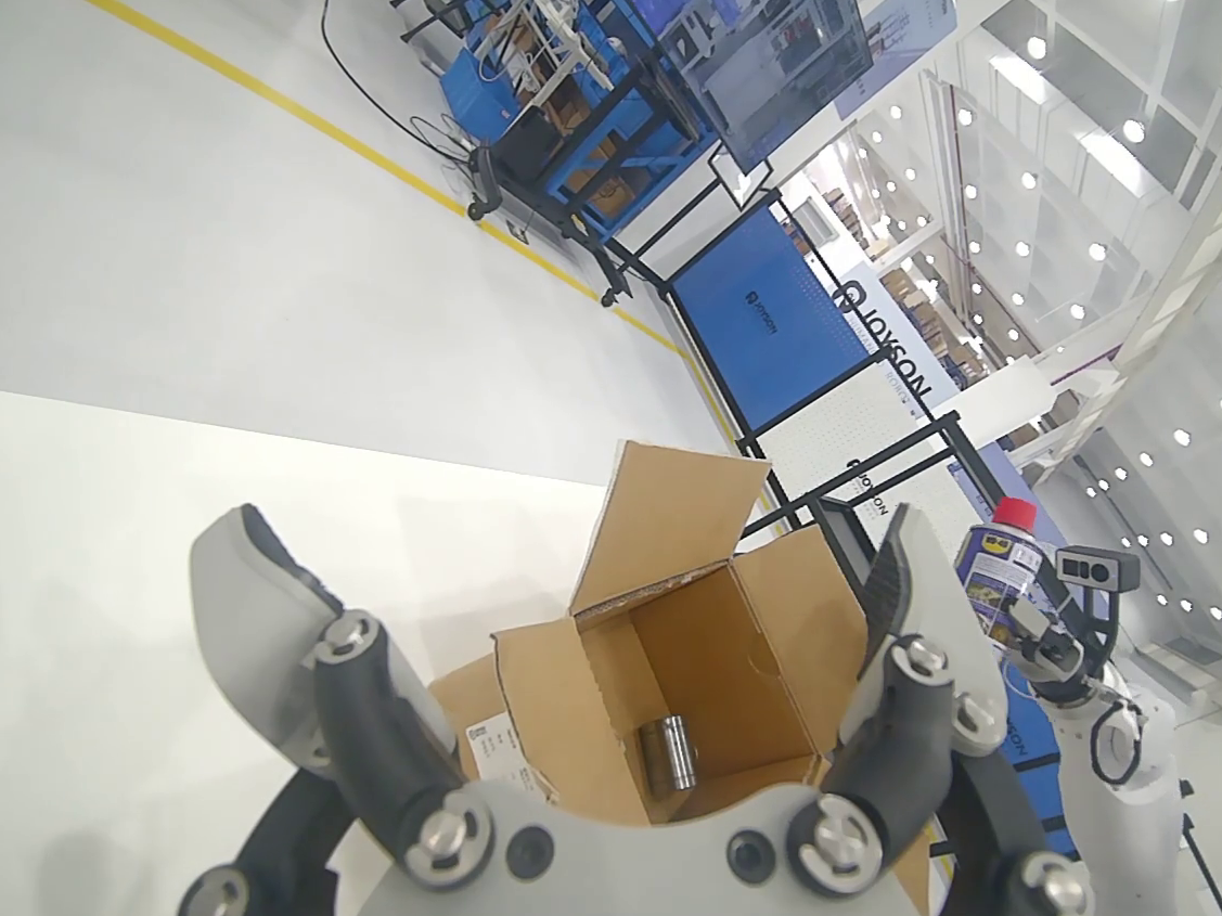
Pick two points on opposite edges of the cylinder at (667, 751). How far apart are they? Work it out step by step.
Physical size ≈ 7.5 cm
Opposite edges: (660, 719), (677, 792)
Size in the image = √((677 - 660)² + (792 - 719)²) = 75 px
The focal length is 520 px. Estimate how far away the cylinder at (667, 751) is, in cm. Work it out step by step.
Distance from the camera = focal length × physical size / size in the image = 520 × 7.5 / 75 = 52.0 cm
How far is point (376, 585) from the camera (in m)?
0.41
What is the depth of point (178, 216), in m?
1.20
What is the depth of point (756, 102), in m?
2.57
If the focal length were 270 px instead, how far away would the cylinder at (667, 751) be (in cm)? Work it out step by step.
Distance from the camera = focal length × physical size / size in the image = 270 × 7.5 / 75 = 27.0 cm
